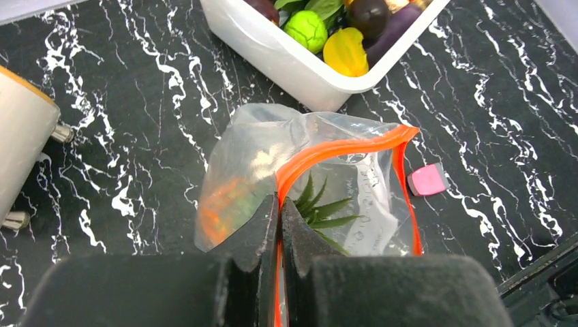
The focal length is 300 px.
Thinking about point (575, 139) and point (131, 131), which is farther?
point (575, 139)

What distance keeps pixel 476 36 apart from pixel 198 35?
0.51m

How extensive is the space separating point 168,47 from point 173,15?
0.206 ft

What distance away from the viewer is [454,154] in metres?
0.48

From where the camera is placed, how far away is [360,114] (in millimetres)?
479

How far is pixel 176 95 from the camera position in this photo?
455mm

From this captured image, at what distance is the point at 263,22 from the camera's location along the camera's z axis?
1.104 ft

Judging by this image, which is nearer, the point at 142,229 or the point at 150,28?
the point at 142,229

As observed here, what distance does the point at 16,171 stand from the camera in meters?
0.32

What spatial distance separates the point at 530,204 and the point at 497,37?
1.033 feet

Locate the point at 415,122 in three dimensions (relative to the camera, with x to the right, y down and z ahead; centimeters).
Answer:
(21.8, -7.3, 48.5)

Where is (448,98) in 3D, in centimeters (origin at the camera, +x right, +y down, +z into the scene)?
(28.3, -11.7, 50.4)

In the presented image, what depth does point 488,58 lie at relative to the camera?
534 mm

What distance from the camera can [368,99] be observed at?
487mm

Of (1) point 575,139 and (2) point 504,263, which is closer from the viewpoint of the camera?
(2) point 504,263

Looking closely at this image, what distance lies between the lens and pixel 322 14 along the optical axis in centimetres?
47.0

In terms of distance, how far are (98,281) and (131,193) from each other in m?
0.43
